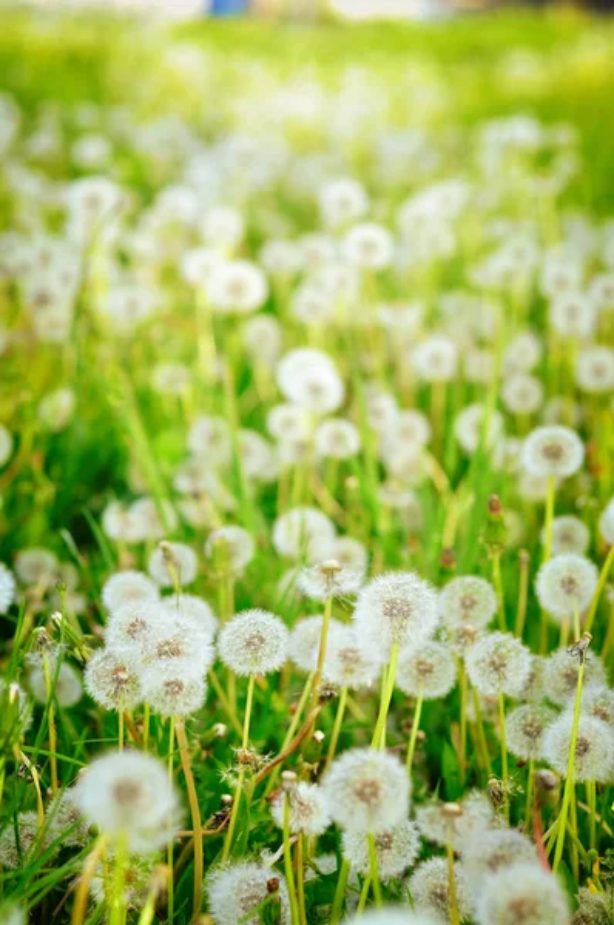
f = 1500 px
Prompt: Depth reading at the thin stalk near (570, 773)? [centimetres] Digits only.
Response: 74.4

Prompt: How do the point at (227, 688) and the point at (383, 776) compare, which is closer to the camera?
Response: point at (383, 776)

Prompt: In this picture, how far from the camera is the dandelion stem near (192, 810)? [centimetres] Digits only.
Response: 75.4

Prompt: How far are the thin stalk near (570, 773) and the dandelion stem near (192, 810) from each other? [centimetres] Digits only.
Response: 18.9

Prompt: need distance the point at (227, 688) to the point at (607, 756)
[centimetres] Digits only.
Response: 25.8

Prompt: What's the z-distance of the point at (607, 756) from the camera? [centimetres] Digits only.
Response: 76.6

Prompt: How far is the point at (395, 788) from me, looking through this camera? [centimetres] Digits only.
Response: 67.1

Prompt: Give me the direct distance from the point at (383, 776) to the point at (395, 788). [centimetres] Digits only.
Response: 0.8

